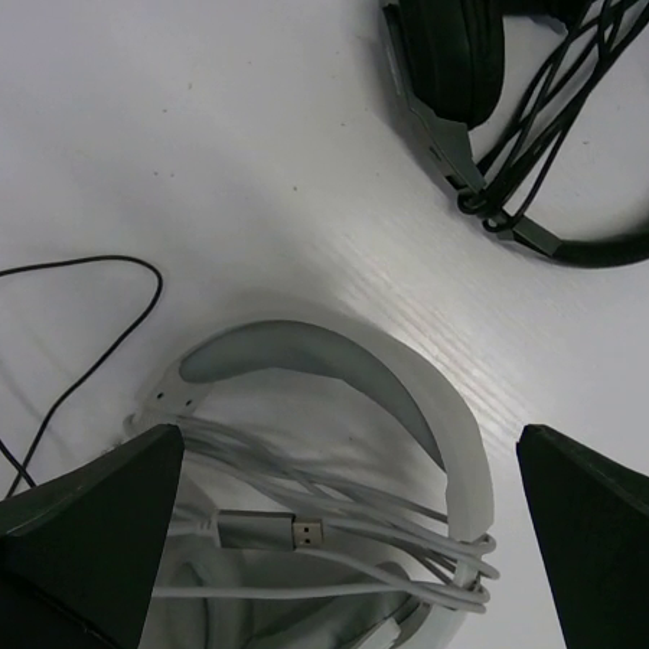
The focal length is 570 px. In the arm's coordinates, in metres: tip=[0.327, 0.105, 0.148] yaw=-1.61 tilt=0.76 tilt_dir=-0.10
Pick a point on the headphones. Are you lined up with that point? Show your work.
Headphones: pixel (446, 43)
Where the gripper would land if lowered straight down: (338, 378)
Offset right in the picture ≈ 0.046 m
Offset up in the picture ≈ 0.143 m
Picture right, in the arm's axes = (cos(yaw), sin(yaw)) = (cos(-1.61), sin(-1.61)) = (-0.039, -0.999)
Picture up, in the arm's axes = (-sin(yaw), cos(yaw)) = (0.999, -0.039)
Move = offset right × picture right + offset up × picture up = 0.046 × (-0.039, -0.999) + 0.143 × (0.999, -0.039) = (0.141, -0.052) m
Target = tip + move = (0.327, 0.105) + (0.141, -0.052) = (0.468, 0.053) m
Distance to move = √(0.141² + (-0.052)²) = 0.150 m
Lined up (within 0.02 m)? 0.150 ≥ 0.02, so no
